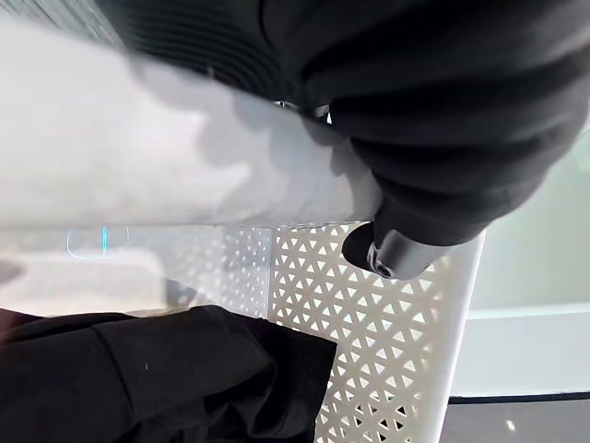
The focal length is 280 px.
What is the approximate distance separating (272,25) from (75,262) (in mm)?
184

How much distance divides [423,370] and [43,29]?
189 mm

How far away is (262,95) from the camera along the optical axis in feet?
0.248

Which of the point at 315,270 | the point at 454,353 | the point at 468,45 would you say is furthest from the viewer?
the point at 315,270

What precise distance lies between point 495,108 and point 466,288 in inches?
4.75

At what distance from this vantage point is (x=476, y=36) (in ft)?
0.115

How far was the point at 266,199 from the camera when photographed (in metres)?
0.065

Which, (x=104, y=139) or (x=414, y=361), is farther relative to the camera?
(x=414, y=361)

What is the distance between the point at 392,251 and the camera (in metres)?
0.085

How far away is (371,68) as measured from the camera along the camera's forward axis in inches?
1.82

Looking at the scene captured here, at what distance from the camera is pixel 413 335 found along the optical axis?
0.159m

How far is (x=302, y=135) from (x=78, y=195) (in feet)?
0.144

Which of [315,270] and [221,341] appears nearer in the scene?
[221,341]

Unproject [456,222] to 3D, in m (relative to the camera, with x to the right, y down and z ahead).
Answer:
(0.036, -0.002, 0.064)

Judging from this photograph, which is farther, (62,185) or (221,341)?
(221,341)

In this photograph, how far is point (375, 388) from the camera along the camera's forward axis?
6.86 inches

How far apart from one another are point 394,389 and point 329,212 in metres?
0.141

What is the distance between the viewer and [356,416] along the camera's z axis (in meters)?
0.182

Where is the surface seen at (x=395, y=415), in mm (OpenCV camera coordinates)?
(56, 109, 163)

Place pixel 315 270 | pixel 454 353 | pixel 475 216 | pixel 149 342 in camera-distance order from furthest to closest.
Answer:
pixel 315 270
pixel 454 353
pixel 149 342
pixel 475 216

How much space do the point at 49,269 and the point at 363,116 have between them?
0.630ft

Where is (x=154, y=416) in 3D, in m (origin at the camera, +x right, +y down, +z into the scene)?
(-0.060, 0.076, 0.114)

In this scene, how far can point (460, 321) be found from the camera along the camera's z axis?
0.469 feet
